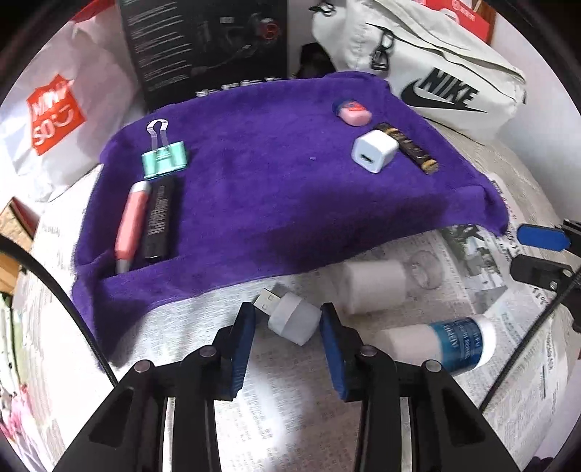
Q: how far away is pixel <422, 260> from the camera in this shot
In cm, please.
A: 14.0cm
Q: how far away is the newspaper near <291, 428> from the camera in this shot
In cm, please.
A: 9.5cm
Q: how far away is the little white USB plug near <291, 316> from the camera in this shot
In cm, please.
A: 10.9cm
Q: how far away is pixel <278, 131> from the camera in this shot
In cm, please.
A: 20.0cm
